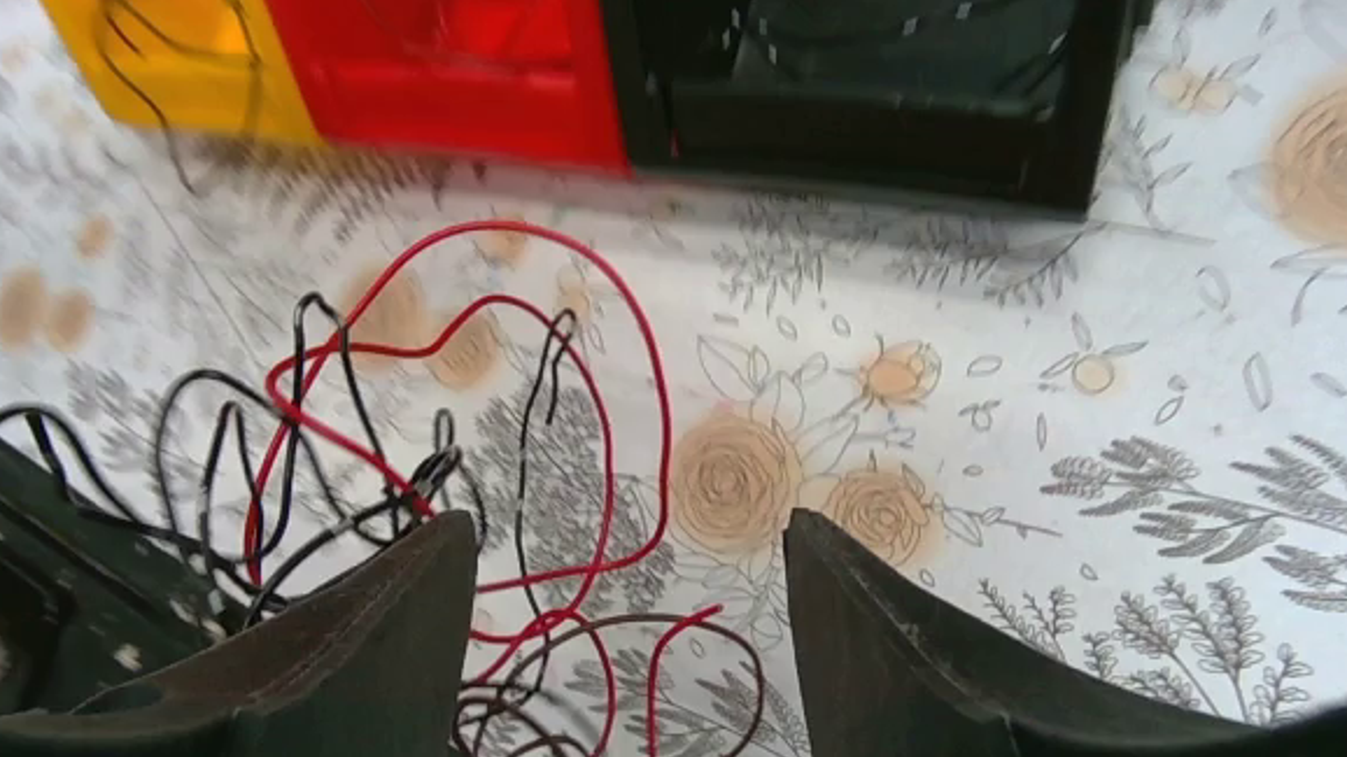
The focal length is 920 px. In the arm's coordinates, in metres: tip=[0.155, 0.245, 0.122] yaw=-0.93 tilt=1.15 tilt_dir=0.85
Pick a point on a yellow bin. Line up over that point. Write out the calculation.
Yellow bin: at (157, 10)
Where the gripper would land: (809, 573)
Error right in the image ≈ -0.244 m
Error up in the image ≈ 0.225 m
Image right, in the arm's axes = (cos(yaw), sin(yaw)) = (cos(-0.93), sin(-0.93)) = (0.598, -0.802)
Image up, in the arm's axes = (-sin(yaw), cos(yaw)) = (0.802, 0.598)
Move = error right * image right + error up * image up = -0.244 * (0.598, -0.802) + 0.225 * (0.802, 0.598) = (0.035, 0.330) m
New position = tip + move = (0.155, 0.245) + (0.035, 0.330) = (0.190, 0.575) m
Distance to move = sqrt(0.035^2 + 0.330^2) = 0.332 m
Lined up before the move (within 0.02 m)? 0.332 >= 0.02, so no
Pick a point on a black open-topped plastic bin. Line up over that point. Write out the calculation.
Black open-topped plastic bin: at (886, 17)
Where the gripper would land: (809, 573)
Error right in the image ≈ 0.032 m
Error up in the image ≈ 0.155 m
Image right, in the arm's axes = (cos(yaw), sin(yaw)) = (cos(-0.93), sin(-0.93)) = (0.598, -0.802)
Image up, in the arm's axes = (-sin(yaw), cos(yaw)) = (0.802, 0.598)
Move = error right * image right + error up * image up = 0.032 * (0.598, -0.802) + 0.155 * (0.802, 0.598) = (0.143, 0.067) m
New position = tip + move = (0.155, 0.245) + (0.143, 0.067) = (0.298, 0.312) m
Distance to move = sqrt(0.143^2 + 0.067^2) = 0.158 m
Lined up before the move (within 0.02 m)? 0.158 >= 0.02, so no
